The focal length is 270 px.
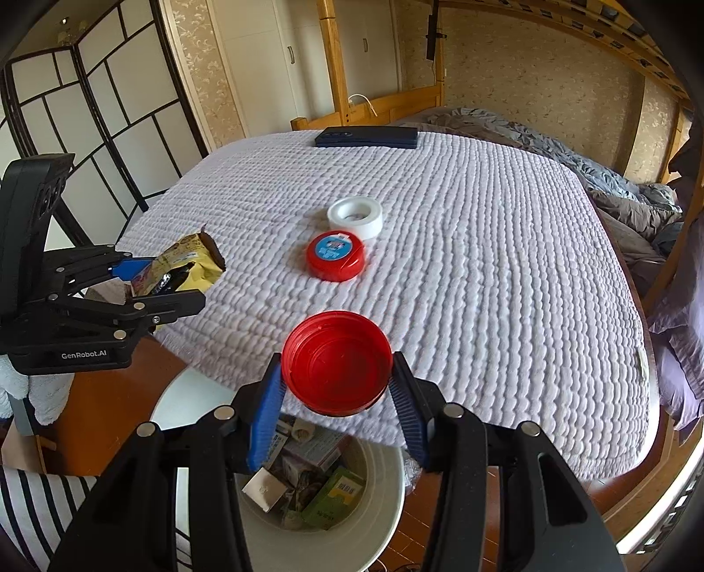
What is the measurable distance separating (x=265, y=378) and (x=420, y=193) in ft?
0.837

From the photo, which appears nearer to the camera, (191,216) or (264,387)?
(264,387)

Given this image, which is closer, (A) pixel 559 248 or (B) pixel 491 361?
(B) pixel 491 361

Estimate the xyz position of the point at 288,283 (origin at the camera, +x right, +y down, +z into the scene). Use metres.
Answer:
(-0.040, -0.011, 0.219)

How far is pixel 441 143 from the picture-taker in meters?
0.355

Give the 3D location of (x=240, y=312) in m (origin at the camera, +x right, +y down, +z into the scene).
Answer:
(-0.079, 0.012, 0.209)

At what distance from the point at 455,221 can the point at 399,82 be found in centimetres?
265.7

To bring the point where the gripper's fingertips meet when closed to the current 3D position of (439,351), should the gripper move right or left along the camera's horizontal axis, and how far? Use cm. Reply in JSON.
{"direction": "right", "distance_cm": 6.5}

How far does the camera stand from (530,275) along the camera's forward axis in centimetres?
18.9

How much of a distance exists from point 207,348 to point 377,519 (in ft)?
0.725

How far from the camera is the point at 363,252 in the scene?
0.697ft

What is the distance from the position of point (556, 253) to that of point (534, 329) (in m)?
0.104

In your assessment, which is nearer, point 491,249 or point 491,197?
point 491,249

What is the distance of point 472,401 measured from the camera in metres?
0.142

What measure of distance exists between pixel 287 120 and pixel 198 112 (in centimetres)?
62.8

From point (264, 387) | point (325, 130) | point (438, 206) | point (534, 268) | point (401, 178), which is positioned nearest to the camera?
point (264, 387)

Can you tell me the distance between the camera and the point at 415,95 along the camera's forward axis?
1505 millimetres

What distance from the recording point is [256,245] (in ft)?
0.832

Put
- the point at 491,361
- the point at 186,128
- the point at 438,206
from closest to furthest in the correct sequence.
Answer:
the point at 491,361
the point at 438,206
the point at 186,128

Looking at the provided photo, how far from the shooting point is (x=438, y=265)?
0.209 m

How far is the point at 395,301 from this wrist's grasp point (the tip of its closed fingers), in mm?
84

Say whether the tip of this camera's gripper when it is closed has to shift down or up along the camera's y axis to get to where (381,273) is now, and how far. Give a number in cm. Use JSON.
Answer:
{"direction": "up", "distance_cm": 5.5}

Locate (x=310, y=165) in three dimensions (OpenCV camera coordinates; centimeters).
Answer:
(-3.9, -18.6, 35.0)

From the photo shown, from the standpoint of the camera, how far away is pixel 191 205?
340 millimetres

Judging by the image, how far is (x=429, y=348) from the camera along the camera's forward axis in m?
0.169

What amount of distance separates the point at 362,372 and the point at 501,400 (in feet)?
0.326

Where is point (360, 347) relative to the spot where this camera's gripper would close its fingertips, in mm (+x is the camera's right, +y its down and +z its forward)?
(9, -14, -7)
